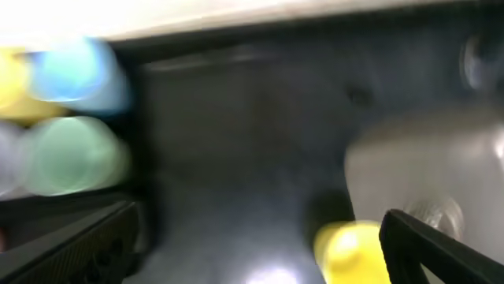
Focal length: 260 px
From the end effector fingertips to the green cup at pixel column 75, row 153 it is 228 millimetres.
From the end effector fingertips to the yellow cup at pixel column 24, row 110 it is 305 millimetres.
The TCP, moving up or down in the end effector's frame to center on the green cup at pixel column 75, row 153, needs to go 46 millimetres down.
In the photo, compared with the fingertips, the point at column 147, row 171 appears higher.
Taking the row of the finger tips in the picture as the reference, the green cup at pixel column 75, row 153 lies above it.
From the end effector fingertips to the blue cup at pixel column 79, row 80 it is 255 millimetres.
